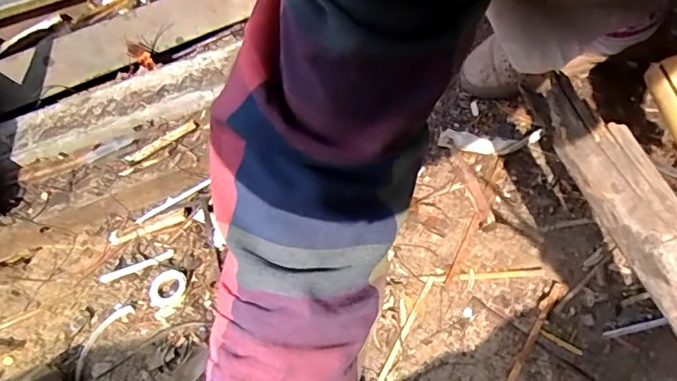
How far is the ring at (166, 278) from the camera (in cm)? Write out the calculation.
Opposite edges: (149, 288), (186, 288)
Actual size ≈ 3.9 cm
Apparent size = 186 - 149 = 37 px
Focal length ≈ 530 px
Depth = focal length · actual size / apparent size = 530 · 3.9 / 37 = 55.9 cm
